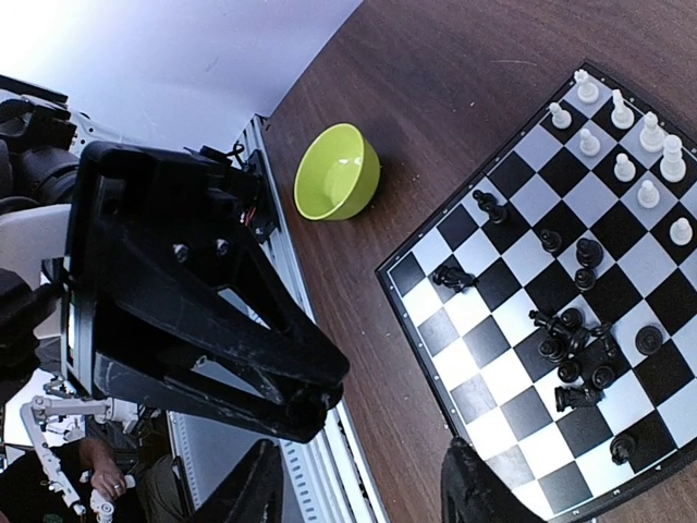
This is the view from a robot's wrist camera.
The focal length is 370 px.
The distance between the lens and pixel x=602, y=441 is 18.1 cm.
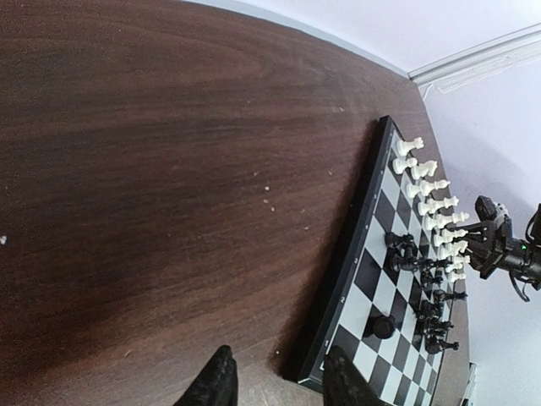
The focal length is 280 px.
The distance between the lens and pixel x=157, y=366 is 11.0 cm.
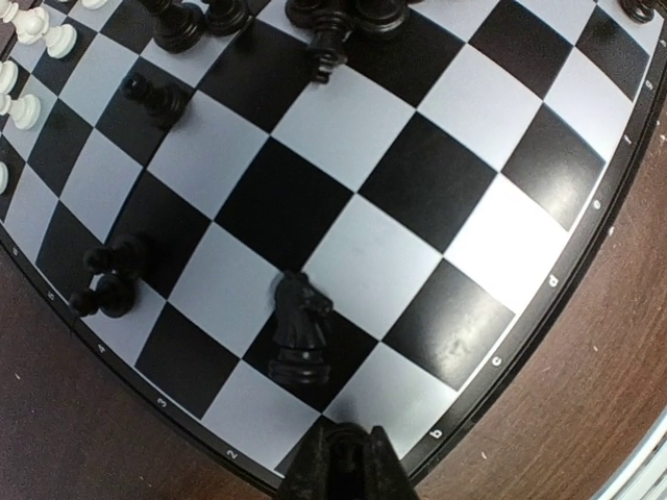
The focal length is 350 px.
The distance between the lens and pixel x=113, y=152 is 10.3 cm.
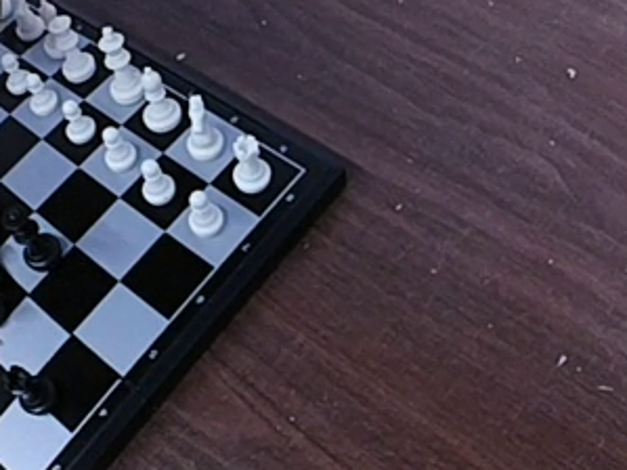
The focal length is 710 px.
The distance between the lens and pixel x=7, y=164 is 35.0 cm.
